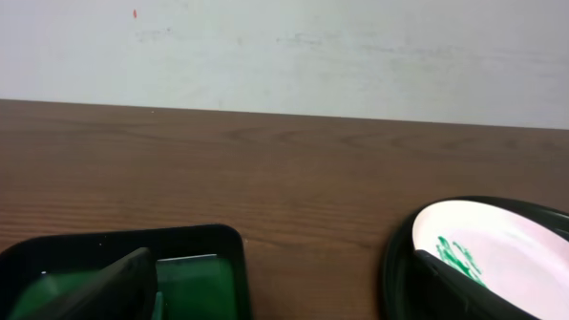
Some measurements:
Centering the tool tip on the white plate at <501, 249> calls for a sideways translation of 0.238 m right.
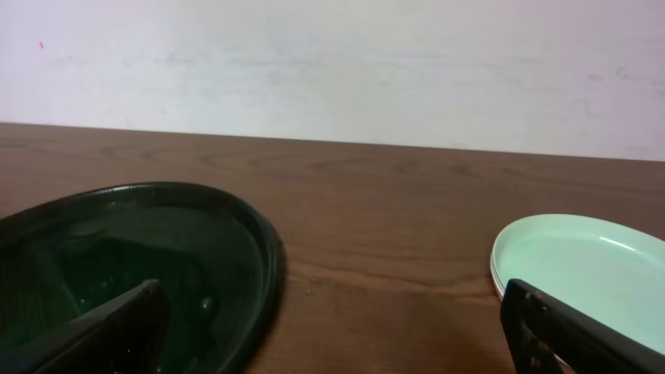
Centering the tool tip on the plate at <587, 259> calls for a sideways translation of 0.266 m right.
